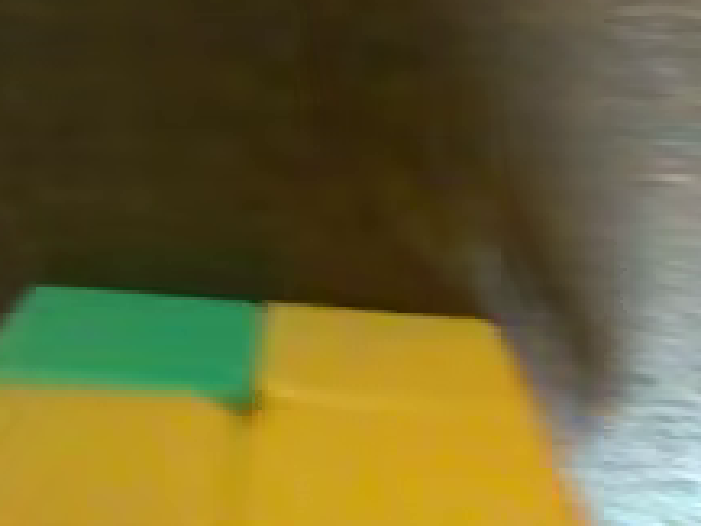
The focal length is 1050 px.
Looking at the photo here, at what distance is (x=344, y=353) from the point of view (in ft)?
0.322

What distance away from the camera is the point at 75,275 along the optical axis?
0.110 meters

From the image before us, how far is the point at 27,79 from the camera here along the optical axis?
4.08 inches

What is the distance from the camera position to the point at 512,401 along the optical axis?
0.299 ft

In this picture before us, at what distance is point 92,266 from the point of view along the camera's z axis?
0.360 feet

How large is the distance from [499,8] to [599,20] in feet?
0.033

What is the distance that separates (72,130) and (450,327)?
4.3 centimetres

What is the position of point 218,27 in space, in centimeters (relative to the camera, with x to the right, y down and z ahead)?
(-1.3, -2.3, 10.3)

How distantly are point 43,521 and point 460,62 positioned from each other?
6.2 cm

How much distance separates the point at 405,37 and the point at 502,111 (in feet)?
0.041

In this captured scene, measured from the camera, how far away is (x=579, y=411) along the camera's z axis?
0.117 meters

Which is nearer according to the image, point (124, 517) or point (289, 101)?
point (124, 517)

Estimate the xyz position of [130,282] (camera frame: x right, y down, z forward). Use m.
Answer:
(-0.023, 0.002, 0.111)

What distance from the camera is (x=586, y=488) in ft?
0.394

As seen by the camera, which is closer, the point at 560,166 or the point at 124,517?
the point at 124,517

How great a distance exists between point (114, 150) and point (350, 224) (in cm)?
2.5

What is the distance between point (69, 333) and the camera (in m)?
0.097

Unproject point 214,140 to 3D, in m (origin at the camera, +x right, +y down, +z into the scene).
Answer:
(-0.014, -0.012, 0.106)

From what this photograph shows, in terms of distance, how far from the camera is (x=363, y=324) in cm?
10.7
